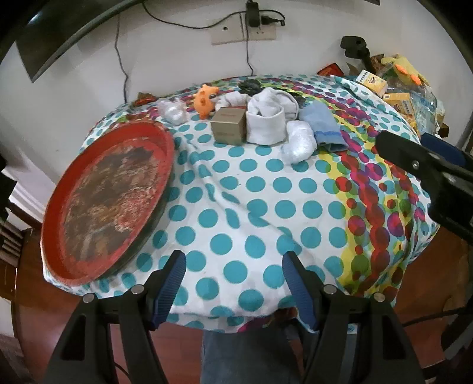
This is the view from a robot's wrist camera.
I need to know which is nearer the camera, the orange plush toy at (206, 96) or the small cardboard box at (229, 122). Should be the small cardboard box.
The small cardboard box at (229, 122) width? The small cardboard box at (229, 122): about 0.052m.
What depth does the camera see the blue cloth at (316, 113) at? Around 0.240m.
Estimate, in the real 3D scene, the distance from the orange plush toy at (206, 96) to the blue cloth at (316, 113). Approximately 0.195m.
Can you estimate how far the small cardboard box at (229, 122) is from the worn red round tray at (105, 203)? Roughly 0.239m in a straight line.
